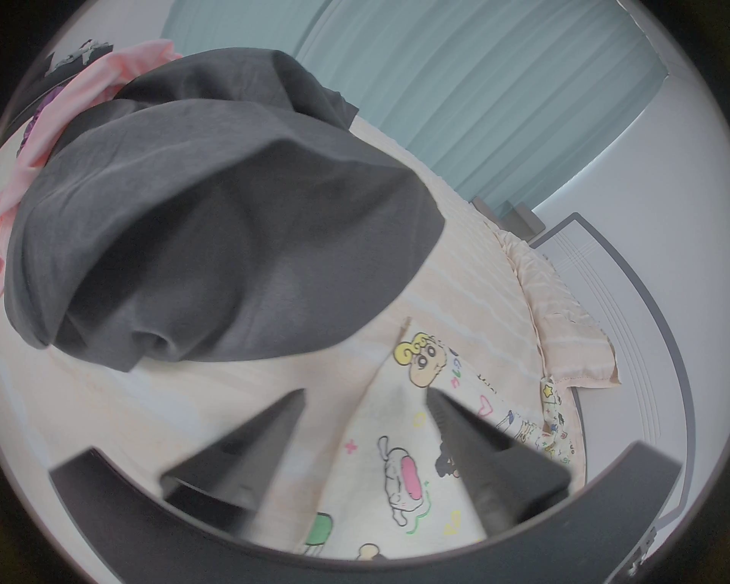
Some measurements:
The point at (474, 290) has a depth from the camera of 29.4 cm.
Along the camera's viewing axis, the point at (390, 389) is 11.5 cm out.
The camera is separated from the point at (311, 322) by 8.2 cm.
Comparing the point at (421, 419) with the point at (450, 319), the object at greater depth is the point at (450, 319).
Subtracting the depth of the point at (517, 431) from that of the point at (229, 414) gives -9.6 cm.
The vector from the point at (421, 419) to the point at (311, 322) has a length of 10.1 cm.
